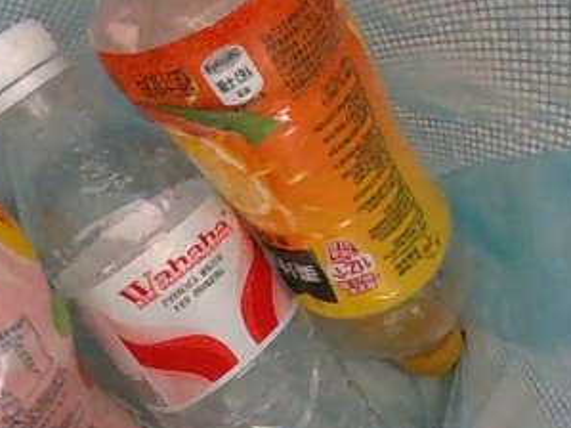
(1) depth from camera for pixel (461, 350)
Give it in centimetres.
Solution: ~31 centimetres
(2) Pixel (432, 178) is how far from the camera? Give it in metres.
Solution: ~0.26 metres
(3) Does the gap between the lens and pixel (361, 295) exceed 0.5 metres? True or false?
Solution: false
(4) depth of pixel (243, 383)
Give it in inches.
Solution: ~9 inches
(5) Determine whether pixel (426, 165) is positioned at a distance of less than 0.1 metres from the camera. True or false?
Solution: false
